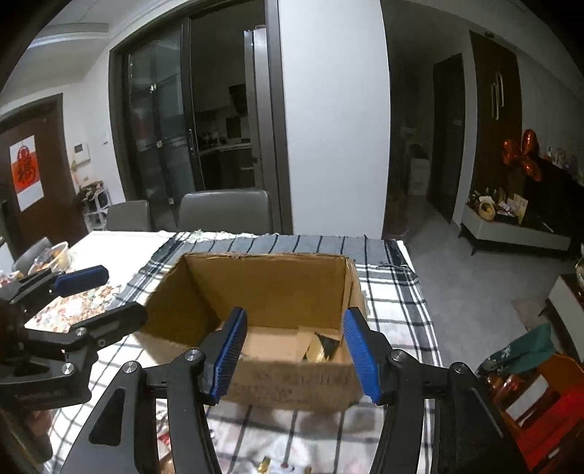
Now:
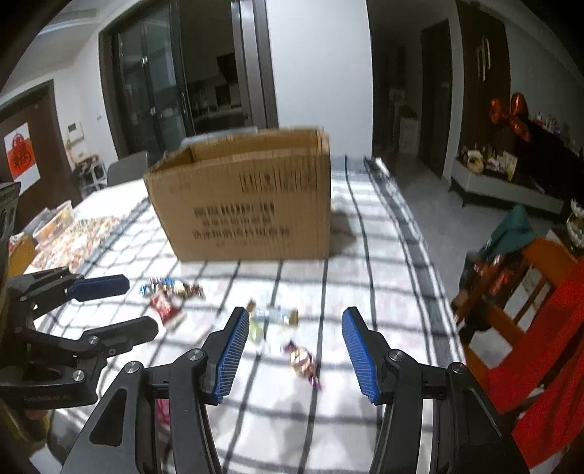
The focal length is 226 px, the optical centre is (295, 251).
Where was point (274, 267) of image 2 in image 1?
[287, 416]
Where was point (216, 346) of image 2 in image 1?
on the gripper
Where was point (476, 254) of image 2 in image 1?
[491, 362]
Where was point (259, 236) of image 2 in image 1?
[273, 400]
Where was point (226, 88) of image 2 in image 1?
[236, 120]
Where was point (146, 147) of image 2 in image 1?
[151, 181]
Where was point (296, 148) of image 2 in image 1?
[318, 276]
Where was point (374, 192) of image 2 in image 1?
[398, 300]
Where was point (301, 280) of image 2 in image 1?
[315, 435]
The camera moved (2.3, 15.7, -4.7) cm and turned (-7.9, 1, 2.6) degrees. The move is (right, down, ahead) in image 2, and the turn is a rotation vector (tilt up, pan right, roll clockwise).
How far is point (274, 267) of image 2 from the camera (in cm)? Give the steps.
Same point in image 1: (287, 416)
Lens distortion: too large to triangulate
Depth ~ 30.6 cm
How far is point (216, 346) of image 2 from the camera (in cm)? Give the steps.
Same point in image 1: it moves with the camera, so can't triangulate
Depth ~ 8.0 cm
